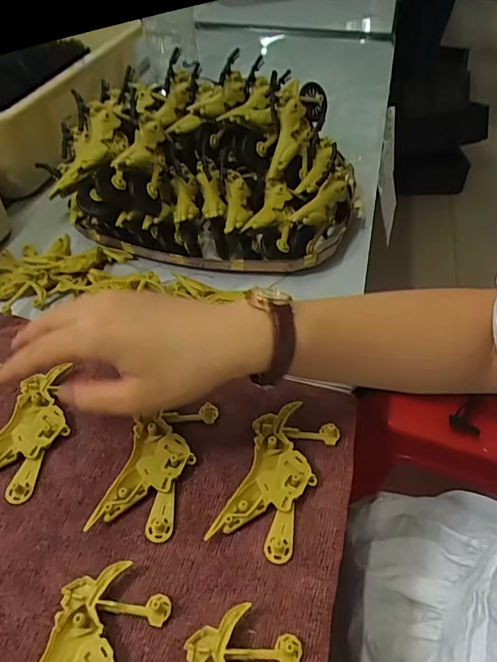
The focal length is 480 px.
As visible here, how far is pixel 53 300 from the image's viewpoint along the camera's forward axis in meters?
0.430

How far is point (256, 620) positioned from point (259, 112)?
1.407 ft

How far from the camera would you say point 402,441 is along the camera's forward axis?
67.9 cm

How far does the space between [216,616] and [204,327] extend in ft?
0.512

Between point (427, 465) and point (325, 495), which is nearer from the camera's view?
point (325, 495)

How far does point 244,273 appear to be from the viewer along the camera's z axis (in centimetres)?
44.5

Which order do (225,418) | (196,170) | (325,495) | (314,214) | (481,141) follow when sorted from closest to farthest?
(325,495)
(225,418)
(314,214)
(196,170)
(481,141)

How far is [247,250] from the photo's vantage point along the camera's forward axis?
44.5 cm

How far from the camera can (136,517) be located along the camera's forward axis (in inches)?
11.55

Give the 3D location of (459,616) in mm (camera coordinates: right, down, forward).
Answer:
(134, 181, 301)

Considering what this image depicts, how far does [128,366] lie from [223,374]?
0.051 meters

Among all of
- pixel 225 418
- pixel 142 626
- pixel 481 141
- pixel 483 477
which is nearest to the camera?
pixel 142 626

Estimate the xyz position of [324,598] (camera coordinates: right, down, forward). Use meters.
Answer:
(0.042, 0.148, 0.264)

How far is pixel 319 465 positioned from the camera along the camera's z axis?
1.026 ft

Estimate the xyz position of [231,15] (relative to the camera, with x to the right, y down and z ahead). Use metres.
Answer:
(-0.032, -0.586, 0.885)

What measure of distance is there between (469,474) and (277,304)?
55.3 cm

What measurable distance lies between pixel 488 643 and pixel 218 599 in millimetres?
154

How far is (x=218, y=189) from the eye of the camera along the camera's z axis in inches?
17.72

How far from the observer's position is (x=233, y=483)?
30.6cm

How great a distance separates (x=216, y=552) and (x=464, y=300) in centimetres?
22.7

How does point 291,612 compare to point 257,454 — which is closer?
point 291,612

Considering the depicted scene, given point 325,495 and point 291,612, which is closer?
point 291,612

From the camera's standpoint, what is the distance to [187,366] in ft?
0.830
